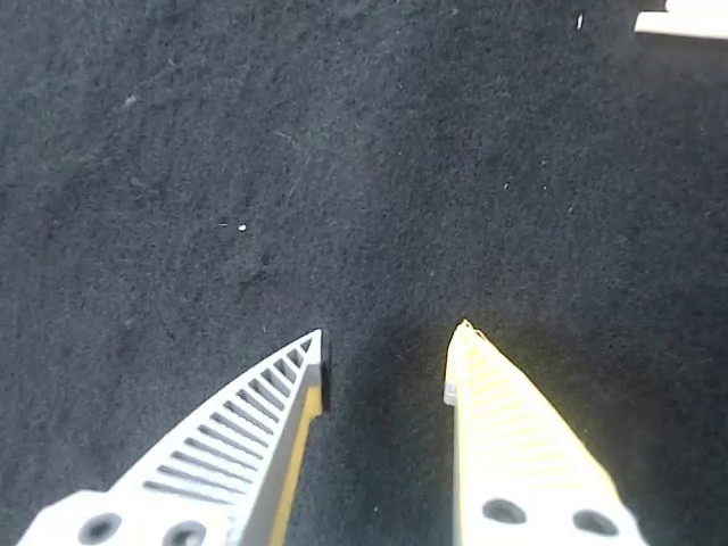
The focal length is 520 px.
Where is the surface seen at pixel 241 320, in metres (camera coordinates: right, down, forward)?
(-0.033, 0.016, 0.156)

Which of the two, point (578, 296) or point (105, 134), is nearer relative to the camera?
point (578, 296)

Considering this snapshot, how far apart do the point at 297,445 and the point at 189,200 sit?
0.306ft

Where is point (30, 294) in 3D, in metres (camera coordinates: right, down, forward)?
(-0.108, 0.009, 0.174)

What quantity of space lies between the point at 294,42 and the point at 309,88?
0.02 meters

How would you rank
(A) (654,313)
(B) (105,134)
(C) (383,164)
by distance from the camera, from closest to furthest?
(A) (654,313)
(C) (383,164)
(B) (105,134)

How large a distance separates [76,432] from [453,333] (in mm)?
121

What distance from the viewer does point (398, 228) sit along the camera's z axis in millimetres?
149

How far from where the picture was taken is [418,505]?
137 mm

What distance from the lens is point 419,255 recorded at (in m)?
0.15

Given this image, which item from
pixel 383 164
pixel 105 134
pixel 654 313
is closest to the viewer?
pixel 654 313

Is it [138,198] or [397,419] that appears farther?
[138,198]

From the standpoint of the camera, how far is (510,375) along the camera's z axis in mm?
105

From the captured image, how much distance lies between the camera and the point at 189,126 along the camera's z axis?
170mm

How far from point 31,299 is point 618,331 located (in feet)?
0.59

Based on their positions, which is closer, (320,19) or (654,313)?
(654,313)

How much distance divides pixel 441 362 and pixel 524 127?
69 mm

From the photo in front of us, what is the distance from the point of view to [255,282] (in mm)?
157

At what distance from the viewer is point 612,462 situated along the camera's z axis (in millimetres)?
129

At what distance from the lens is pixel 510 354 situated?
138mm

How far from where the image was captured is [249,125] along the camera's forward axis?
16.5cm

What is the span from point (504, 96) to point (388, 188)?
4.2 cm

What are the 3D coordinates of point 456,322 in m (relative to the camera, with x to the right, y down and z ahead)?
(0.029, 0.015, 0.142)
